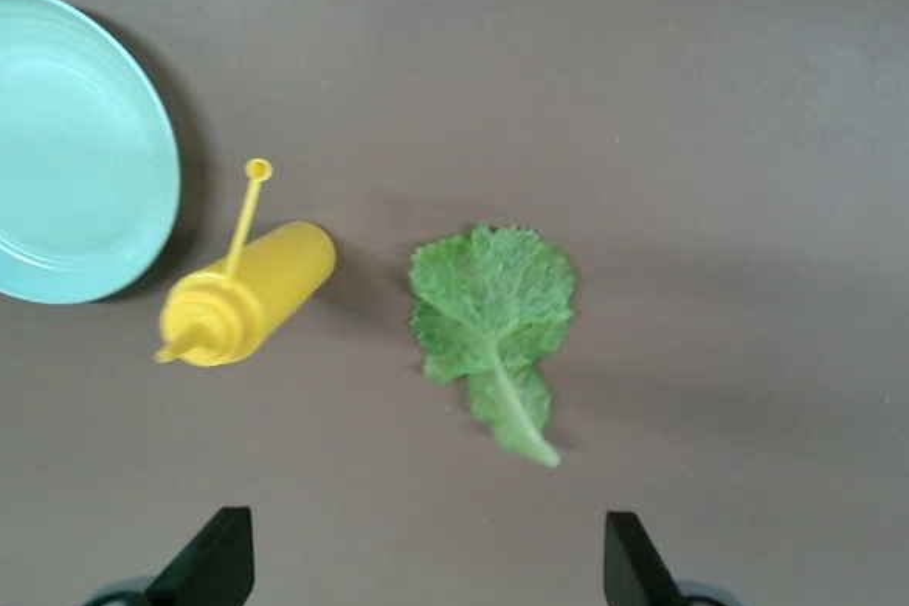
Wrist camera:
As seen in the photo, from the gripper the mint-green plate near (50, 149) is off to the left.
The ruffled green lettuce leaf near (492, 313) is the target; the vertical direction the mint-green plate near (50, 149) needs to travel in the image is down.
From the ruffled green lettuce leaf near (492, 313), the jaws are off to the left as seen in the photo.
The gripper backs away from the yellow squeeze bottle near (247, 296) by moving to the right.
